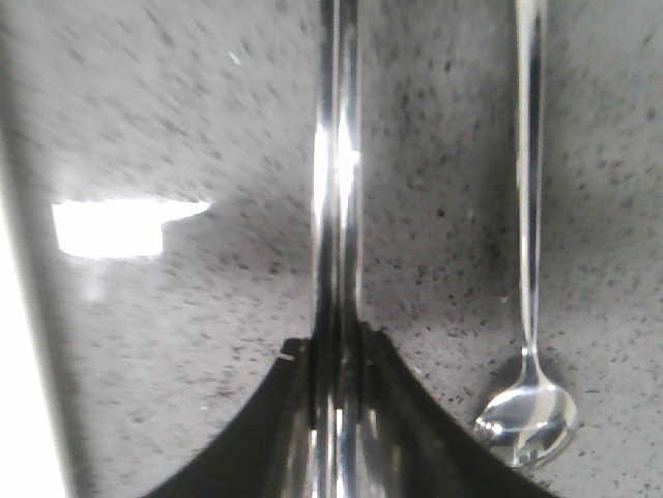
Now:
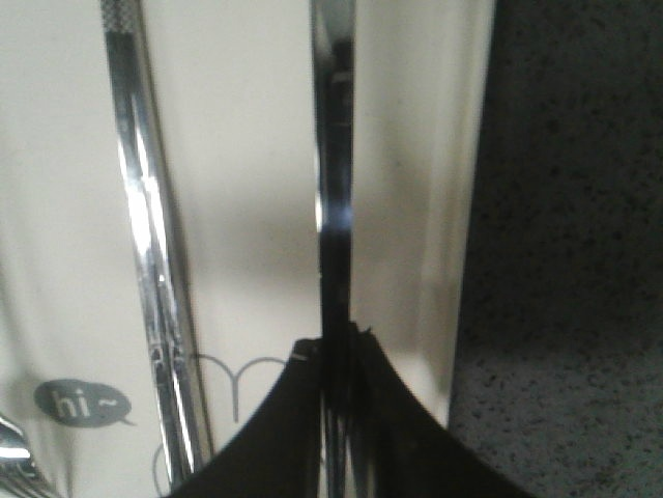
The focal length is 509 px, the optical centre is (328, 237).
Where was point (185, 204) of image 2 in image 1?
out of view
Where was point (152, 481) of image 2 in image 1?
out of view
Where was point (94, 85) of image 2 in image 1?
out of view
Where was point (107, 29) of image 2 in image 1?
out of view
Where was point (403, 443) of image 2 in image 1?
on the gripper
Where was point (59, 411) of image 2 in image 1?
out of view
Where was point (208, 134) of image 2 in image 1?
out of view
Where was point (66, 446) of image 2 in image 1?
out of view
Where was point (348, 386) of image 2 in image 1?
on the gripper
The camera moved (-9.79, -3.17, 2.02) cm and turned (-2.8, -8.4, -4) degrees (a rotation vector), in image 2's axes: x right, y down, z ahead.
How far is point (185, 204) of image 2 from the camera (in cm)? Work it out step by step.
In image 1: out of view, so can't triangulate
Depth by eye ≈ 14.2 cm
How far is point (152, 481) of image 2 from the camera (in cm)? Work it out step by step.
In image 1: out of view, so can't triangulate
Depth by eye ≈ 17.3 cm
